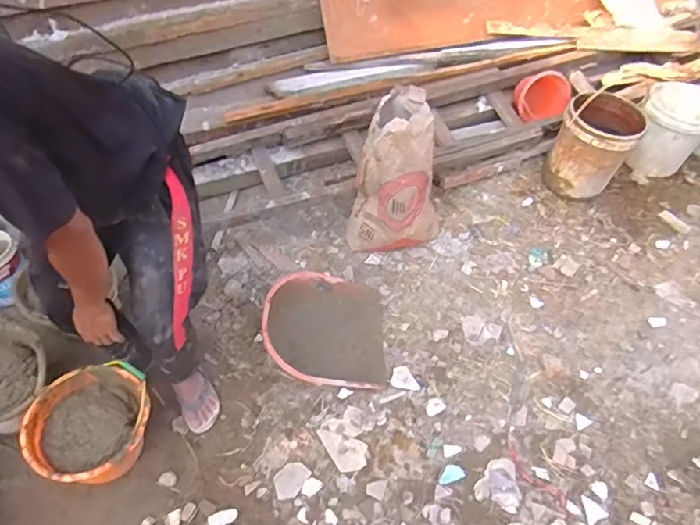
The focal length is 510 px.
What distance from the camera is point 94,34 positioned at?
1.862 metres

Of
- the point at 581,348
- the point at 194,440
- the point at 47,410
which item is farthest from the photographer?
the point at 581,348

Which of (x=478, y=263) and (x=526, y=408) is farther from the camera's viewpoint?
(x=478, y=263)

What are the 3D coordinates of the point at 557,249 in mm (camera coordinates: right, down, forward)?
(821, -51, 2016)

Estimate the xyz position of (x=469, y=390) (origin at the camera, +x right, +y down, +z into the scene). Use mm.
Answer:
(383, 408, 1628)

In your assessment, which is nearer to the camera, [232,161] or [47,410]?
[47,410]

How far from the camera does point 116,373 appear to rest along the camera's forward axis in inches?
54.87

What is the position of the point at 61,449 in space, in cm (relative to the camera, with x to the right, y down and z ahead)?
(-72.1, 46.8, 127.3)

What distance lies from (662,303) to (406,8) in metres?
1.600

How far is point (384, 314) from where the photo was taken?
5.863ft

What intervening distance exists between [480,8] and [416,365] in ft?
5.649

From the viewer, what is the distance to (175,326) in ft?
3.872

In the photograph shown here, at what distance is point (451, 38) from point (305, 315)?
4.870 feet

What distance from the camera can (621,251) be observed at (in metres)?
2.013

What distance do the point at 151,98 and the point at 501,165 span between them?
5.342ft

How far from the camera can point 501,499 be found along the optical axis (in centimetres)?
140.8

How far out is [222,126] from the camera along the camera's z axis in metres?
1.988

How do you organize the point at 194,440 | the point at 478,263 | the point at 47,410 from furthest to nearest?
the point at 478,263, the point at 194,440, the point at 47,410

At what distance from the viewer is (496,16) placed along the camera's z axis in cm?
240.8

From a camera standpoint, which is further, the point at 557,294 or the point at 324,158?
the point at 324,158

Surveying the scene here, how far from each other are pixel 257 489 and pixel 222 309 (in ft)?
2.020

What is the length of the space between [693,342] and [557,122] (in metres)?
1.045

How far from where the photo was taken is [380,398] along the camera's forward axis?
1.589 meters
